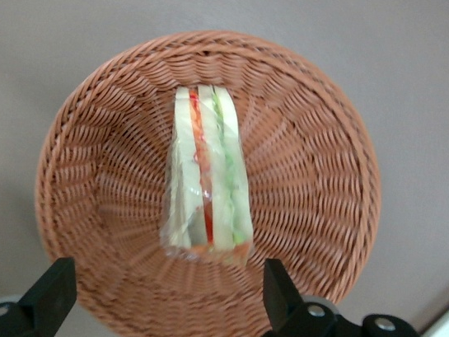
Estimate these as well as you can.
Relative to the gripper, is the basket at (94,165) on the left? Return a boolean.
True

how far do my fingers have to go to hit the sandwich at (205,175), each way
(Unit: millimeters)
Right: 19 millimeters, up: 32 millimeters, forward: 64 millimeters

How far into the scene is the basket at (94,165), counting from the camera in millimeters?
About 311 millimeters

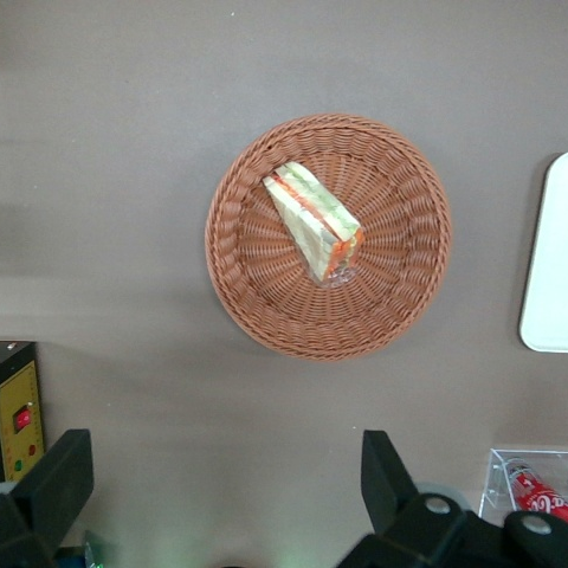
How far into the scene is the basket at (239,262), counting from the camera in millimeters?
About 590 millimeters

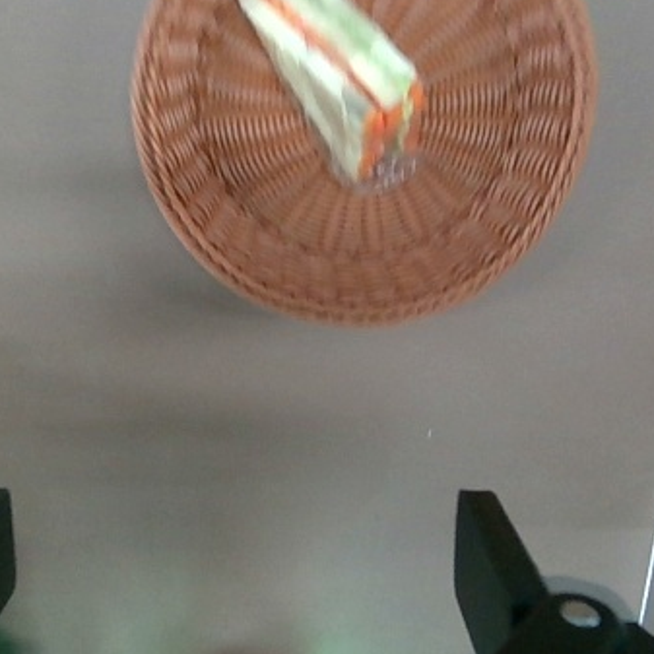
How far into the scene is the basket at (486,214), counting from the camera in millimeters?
About 530 millimeters

